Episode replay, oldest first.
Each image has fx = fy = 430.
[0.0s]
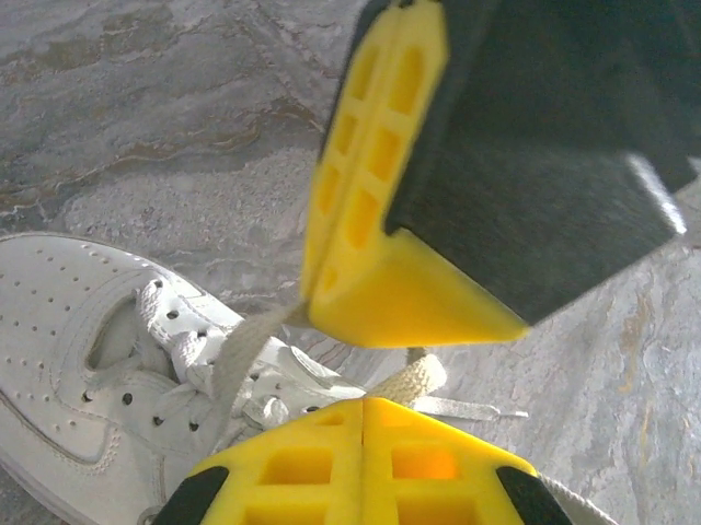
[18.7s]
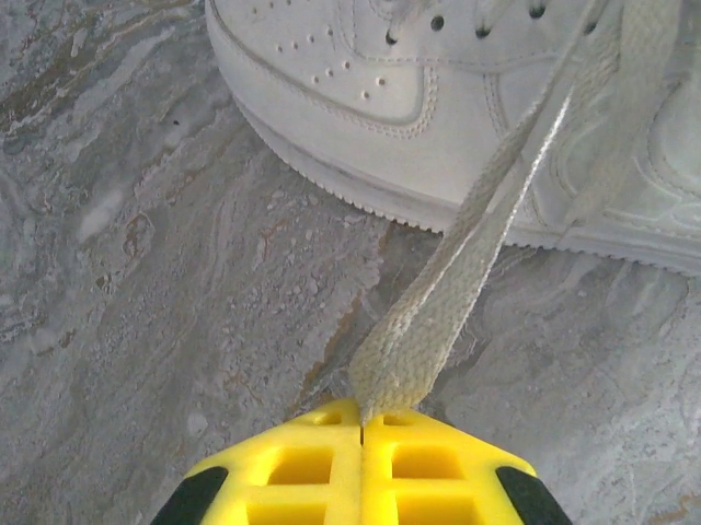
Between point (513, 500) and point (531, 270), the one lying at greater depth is point (531, 270).
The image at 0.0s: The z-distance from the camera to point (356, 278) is 7.0 cm.
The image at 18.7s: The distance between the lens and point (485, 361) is 16.9 cm.
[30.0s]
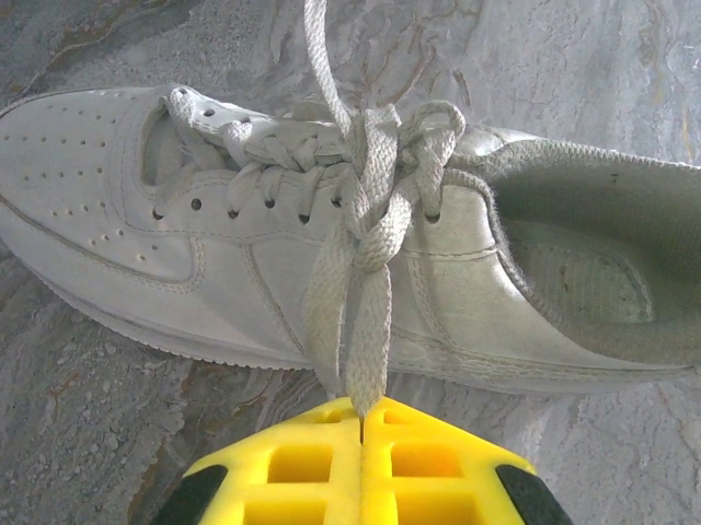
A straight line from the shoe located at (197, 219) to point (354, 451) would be 9.6 cm long.
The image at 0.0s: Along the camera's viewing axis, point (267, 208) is 26.0 cm out.
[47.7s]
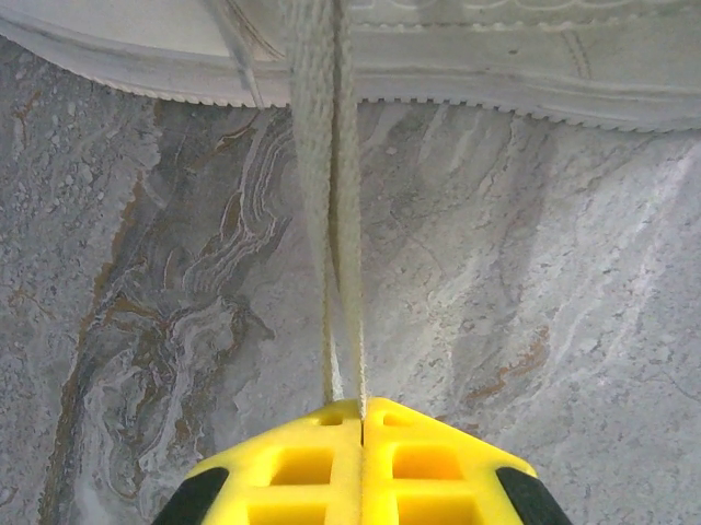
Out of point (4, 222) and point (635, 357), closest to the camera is point (635, 357).
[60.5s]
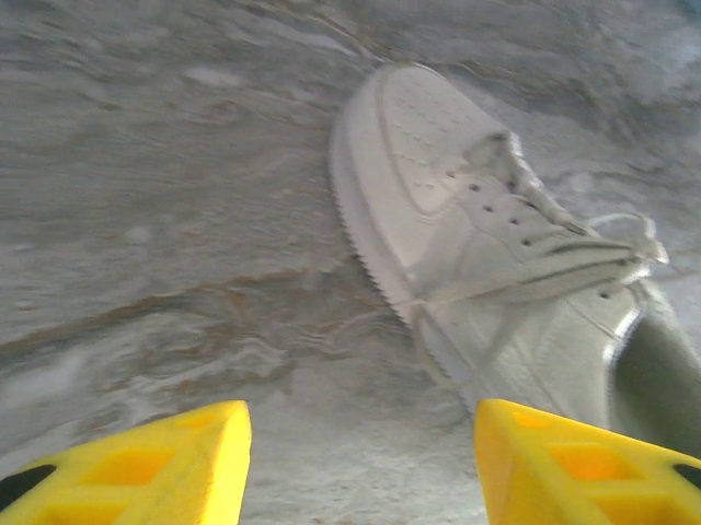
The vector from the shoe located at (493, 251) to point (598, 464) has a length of 14.4 cm.
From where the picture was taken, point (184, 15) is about 28.1 cm away.
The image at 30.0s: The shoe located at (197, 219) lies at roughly 13.7 cm from the camera.
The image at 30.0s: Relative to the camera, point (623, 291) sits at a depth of 16.7 cm.
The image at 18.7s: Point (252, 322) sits 19.2 cm from the camera.
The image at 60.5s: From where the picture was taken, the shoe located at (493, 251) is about 20.6 cm away.
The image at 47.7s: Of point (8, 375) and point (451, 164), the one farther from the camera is point (8, 375).
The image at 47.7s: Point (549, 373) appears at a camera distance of 13.5 cm.
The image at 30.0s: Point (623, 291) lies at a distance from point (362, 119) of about 12.7 cm.
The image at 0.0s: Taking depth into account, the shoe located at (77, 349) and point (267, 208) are 13.9 cm apart.
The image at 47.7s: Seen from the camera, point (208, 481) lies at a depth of 6.1 cm.
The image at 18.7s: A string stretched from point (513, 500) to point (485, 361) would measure 11.8 cm.
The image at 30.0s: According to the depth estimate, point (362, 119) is 10.9 cm from the camera.
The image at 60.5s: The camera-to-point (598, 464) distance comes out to 7.0 cm.
